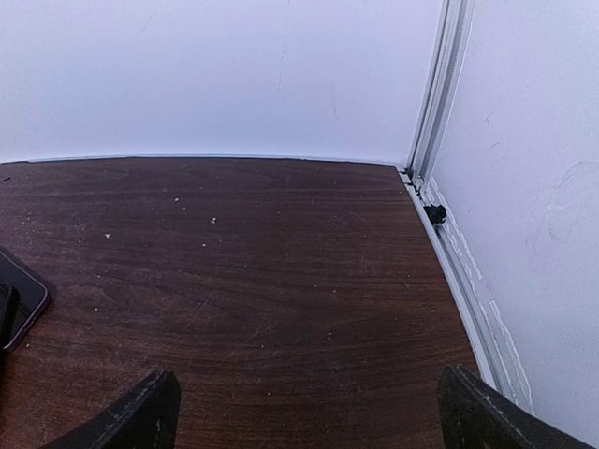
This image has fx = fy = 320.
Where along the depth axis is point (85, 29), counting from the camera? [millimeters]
305 millimeters.
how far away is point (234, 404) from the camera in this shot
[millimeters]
174 millimeters.
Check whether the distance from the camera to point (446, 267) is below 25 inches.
Yes.
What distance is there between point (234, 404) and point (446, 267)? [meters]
0.220 meters.
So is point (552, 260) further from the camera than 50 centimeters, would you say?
No.
